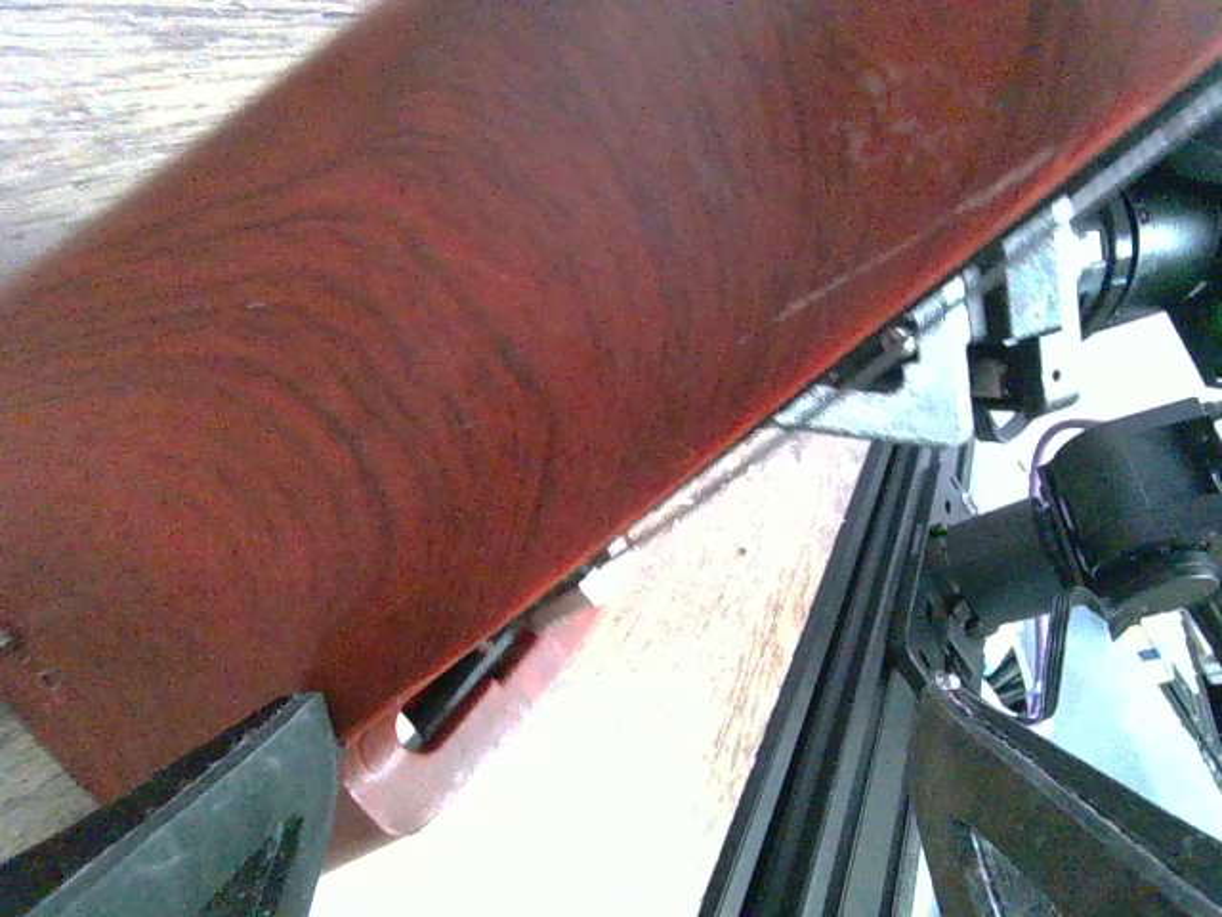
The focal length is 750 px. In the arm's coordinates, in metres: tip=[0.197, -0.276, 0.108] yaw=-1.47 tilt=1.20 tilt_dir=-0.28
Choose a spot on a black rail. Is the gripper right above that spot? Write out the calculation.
Black rail: pixel (821, 726)
Spot straight below the gripper: (293, 833)
Offset right in the picture ≈ 0.206 m
Offset up in the picture ≈ 0.061 m
Picture right, in the arm's axes = (cos(yaw), sin(yaw)) = (cos(-1.47), sin(-1.47)) = (0.101, -0.995)
Picture up, in the arm's axes = (-sin(yaw), cos(yaw)) = (0.995, 0.101)
Move = offset right × picture right + offset up × picture up = 0.206 × (0.101, -0.995) + 0.061 × (0.995, 0.101) = (0.082, -0.199) m
Goal = tip + move = (0.197, -0.276) + (0.082, -0.199) = (0.279, -0.475) m
Length of the move = √(0.082² + (-0.199)²) = 0.215 m
Lined up (within 0.02 m)? 0.215 ≥ 0.02, so no
